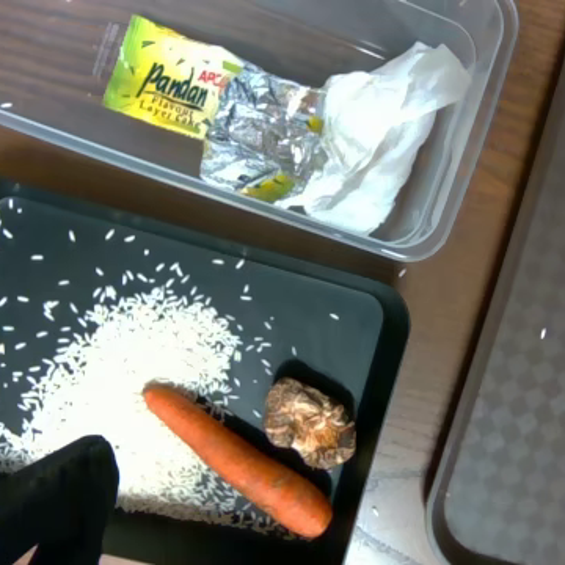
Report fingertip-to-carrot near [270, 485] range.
~229mm
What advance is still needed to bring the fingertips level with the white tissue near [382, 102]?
~227mm
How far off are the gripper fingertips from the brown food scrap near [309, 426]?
~218mm
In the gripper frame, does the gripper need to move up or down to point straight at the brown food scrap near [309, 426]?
down
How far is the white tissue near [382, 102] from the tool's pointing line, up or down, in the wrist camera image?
38mm up
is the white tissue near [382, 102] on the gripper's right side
yes
